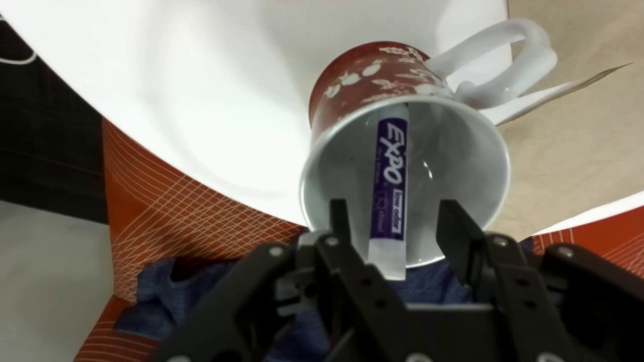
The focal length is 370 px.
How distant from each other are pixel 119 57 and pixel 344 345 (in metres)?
0.214

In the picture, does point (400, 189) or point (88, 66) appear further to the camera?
point (88, 66)

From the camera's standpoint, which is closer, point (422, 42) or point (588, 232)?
point (422, 42)

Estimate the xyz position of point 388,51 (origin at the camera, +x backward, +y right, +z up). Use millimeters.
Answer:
(-205, 35, 73)

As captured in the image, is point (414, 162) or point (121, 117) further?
point (121, 117)

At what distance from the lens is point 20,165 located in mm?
1119

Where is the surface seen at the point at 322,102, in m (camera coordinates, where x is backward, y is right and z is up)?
(-0.194, -0.001, 0.042)

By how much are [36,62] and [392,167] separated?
3.731 feet

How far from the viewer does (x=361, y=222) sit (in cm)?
19.7

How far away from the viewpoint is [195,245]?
0.673m

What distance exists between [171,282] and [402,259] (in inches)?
21.62

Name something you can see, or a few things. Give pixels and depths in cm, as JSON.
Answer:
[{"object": "marker", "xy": [390, 175], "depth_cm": 17.6}, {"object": "handle", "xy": [533, 55], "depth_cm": 14.1}]

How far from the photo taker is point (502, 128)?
0.246 meters

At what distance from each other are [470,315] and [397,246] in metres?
0.074

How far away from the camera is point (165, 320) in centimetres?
69.5

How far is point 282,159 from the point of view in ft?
0.840

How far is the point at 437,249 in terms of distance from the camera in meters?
0.191

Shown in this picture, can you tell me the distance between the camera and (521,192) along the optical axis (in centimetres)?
27.1
